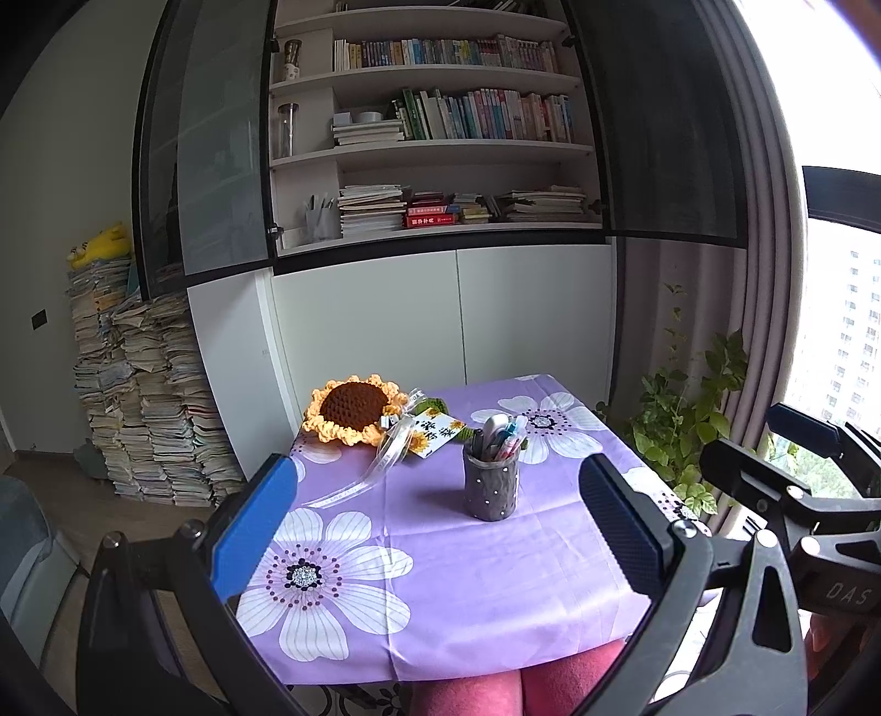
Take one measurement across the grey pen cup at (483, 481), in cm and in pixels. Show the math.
Actual size ≈ 6.5 cm
Opposite edges: (464, 481), (518, 482)
Size in the image = √((518 - 464)² + (482 - 481)²) = 54 px
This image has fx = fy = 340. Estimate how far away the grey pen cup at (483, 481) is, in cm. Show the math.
Depth = focal length × actual size / size in the image = 340 × 6.5 / 54 = 40.9 cm
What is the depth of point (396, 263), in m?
0.865
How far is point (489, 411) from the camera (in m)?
0.664
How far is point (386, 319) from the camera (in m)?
0.910
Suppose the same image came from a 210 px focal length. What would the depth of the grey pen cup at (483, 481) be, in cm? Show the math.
Depth = focal length × actual size / size in the image = 210 × 6.5 / 54 = 25.3 cm
